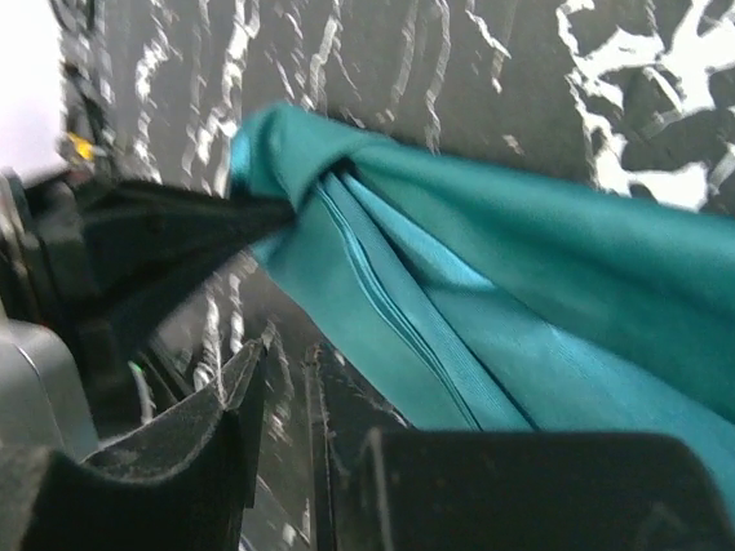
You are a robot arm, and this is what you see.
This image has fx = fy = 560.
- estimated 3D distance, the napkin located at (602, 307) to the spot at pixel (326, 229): 113 mm.
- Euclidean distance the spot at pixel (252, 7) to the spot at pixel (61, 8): 343 mm.
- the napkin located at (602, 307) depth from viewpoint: 156 mm.
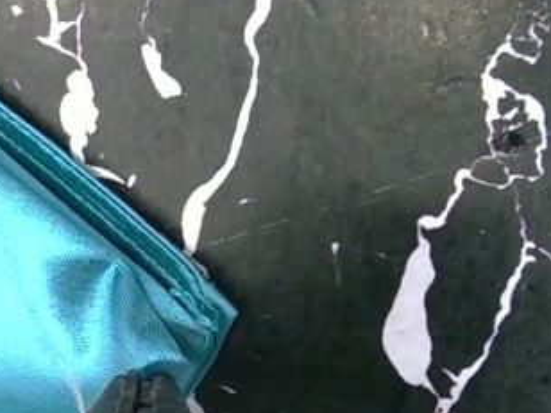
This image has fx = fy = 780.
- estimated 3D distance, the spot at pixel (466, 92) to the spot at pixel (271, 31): 34 mm.
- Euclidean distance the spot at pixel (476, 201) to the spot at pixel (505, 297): 17 mm.
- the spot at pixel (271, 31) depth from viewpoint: 137 mm.
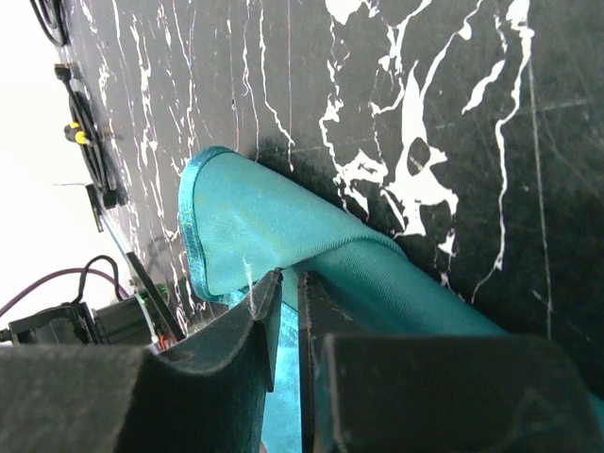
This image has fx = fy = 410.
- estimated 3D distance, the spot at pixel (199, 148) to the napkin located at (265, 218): 97 mm.
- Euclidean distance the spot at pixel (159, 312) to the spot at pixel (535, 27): 469 mm.
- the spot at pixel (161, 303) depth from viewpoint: 462 mm.
